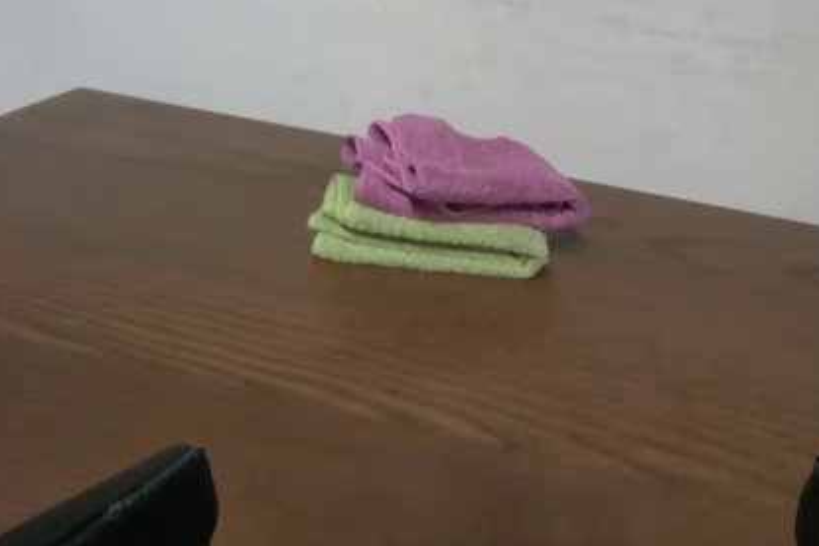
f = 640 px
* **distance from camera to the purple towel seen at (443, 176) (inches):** 16.6
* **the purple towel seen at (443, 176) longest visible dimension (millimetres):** 165
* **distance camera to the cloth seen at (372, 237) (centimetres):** 43.7
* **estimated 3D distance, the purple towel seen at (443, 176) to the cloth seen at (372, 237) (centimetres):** 6.6
